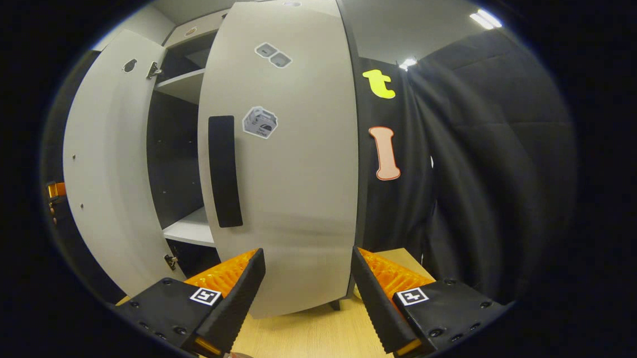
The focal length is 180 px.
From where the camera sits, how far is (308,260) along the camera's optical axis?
313 millimetres

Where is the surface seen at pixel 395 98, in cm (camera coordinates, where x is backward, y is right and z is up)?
(-93.8, 48.9, 56.3)

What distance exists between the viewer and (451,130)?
0.691 meters

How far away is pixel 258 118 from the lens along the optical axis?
24.4cm

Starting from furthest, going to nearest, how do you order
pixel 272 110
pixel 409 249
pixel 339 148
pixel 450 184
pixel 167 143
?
pixel 409 249
pixel 450 184
pixel 167 143
pixel 339 148
pixel 272 110

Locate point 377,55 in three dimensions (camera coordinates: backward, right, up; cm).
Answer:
(-98.8, 47.1, 106.1)

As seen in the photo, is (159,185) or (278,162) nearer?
(278,162)

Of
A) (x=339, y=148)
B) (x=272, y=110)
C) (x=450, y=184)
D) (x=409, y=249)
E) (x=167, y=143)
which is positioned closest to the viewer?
(x=272, y=110)

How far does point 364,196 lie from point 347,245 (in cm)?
11.6

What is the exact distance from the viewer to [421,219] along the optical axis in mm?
865

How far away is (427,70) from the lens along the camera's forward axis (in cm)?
75.8

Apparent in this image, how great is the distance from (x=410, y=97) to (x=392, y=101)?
0.182 m

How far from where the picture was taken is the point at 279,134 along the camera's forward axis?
0.261 metres

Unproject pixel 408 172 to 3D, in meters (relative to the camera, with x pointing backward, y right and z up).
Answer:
(-0.891, 0.497, 0.040)

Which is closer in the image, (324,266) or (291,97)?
(291,97)

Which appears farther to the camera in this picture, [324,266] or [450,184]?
[450,184]

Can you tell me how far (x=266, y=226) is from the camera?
275 millimetres

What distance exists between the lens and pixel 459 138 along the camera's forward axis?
646 mm

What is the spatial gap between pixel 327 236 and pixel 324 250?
0.118ft

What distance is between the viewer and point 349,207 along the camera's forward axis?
32.0cm

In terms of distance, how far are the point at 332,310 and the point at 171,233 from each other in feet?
1.723

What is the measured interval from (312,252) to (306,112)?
286 millimetres

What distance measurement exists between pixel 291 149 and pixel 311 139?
3.7cm
